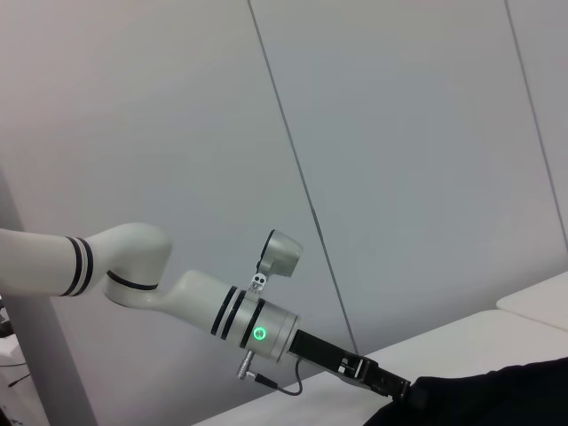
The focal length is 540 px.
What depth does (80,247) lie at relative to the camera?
512mm

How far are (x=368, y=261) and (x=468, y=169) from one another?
0.217 meters

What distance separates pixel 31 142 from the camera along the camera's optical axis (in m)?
0.743

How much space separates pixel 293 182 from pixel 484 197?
0.316 m

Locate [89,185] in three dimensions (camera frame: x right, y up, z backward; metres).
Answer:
(-0.282, 0.043, -0.763)

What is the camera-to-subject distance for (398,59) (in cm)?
82.8

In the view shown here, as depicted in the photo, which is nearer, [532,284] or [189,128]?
[189,128]

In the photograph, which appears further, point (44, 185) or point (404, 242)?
point (404, 242)

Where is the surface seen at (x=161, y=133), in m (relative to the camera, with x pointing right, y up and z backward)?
(-0.183, 0.117, -0.774)

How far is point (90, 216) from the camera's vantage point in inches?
30.23

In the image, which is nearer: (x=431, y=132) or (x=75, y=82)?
(x=75, y=82)

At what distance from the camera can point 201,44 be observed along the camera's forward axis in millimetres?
770

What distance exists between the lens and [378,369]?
586 millimetres

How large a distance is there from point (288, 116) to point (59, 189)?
1.125 ft

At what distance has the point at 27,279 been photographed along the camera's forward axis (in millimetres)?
470

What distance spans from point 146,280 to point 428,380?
1.089 feet

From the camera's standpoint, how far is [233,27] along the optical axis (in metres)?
0.776

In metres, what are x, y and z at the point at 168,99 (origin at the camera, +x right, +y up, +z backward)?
(-0.173, 0.165, -0.770)

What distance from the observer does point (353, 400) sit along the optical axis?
678mm

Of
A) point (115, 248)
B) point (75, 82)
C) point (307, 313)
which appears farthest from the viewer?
point (307, 313)

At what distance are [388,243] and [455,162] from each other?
16.8 centimetres

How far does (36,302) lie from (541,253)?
31.99 inches

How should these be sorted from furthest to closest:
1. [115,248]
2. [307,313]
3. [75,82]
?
[307,313] → [75,82] → [115,248]
